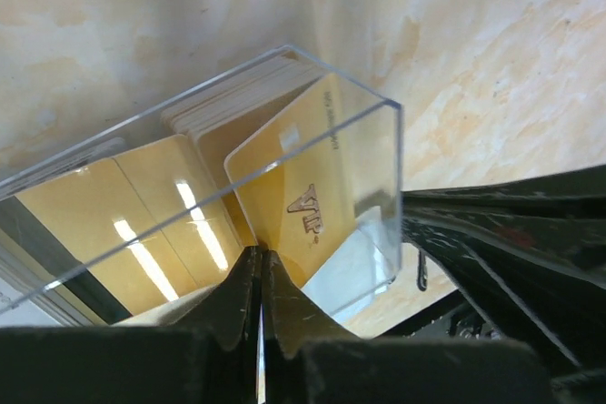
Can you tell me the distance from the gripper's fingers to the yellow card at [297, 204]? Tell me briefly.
That's about 0.026 meters.
